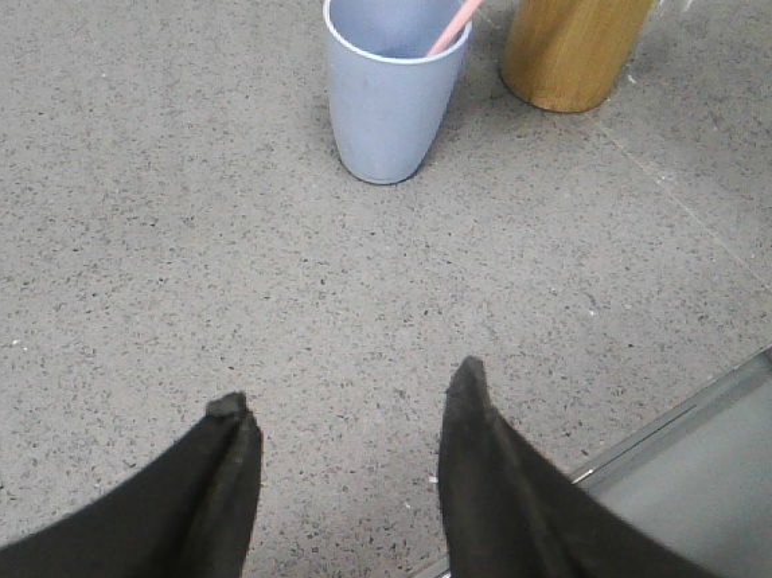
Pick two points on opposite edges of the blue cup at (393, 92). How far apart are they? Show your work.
True size ~ 6.7 cm
Endpoints: (328, 92), (451, 92)
Size in the image = 451 - 328 = 123 px
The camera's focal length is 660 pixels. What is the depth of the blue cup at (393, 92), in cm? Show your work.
Distance from the camera = focal length * true size / size in the image = 660 * 6.7 / 123 = 36.0 cm
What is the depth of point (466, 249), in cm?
39.7
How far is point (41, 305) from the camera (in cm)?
36.0
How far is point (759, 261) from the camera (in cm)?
40.4
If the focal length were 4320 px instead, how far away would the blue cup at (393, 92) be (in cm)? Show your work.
Distance from the camera = focal length * true size / size in the image = 4320 * 6.7 / 123 = 235.3 cm
